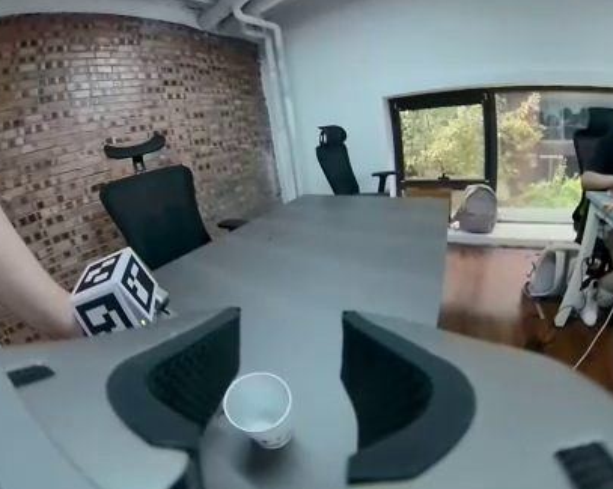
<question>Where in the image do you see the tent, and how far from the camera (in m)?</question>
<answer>I don't see the tent anywhere in the frame.</answer>
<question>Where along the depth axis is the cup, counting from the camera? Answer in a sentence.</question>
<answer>In camera coordinates, the cup has a depth of 0.26 metres.</answer>
